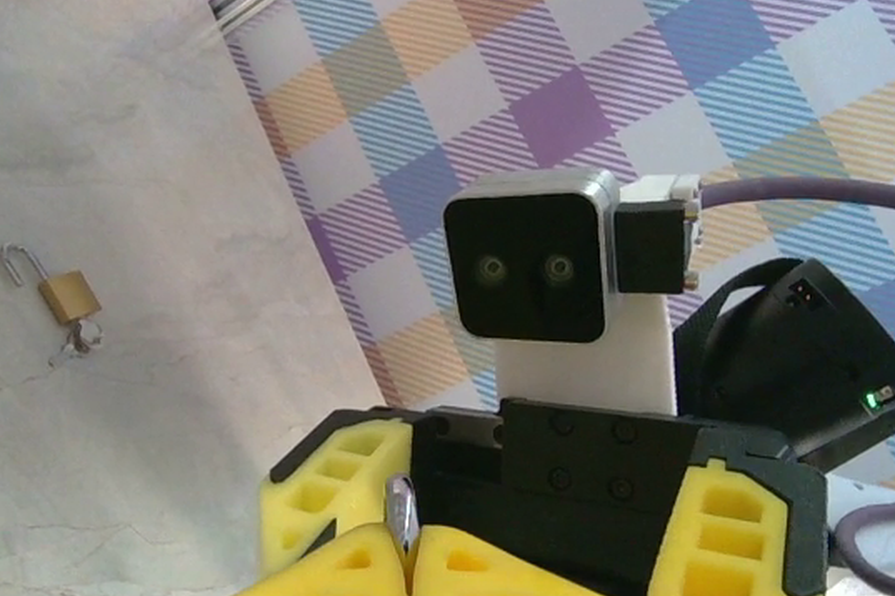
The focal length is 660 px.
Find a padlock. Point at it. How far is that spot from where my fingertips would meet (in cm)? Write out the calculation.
Where the fingertips would meet: at (409, 567), depth ≈ 9.3 cm
Padlock: at (67, 293), depth ≈ 33.9 cm
Ahead = object depth − fingertip depth = 33.9 − 9.3 = 24.6 cm
Right of the fingertips ≈ -17.6 cm
Down from the fingertips ≈ -4.9 cm
Total distance = √(ahead² + right² + down²) = √(24.6² + (-17.6)² + (-4.9)²) = 30.6 cm
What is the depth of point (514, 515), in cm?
18.2
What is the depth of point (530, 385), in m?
0.193
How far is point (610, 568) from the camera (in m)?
0.167
